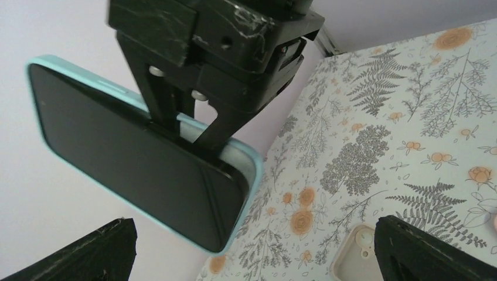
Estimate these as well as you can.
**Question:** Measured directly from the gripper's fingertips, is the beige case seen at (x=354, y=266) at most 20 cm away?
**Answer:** No.

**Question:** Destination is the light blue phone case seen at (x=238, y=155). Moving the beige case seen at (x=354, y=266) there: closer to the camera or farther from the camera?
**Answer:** Closer.

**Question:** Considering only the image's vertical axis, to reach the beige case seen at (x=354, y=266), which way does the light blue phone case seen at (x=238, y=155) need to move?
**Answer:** Down.

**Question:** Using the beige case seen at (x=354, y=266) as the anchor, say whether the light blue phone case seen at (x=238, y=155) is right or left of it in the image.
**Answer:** Left.

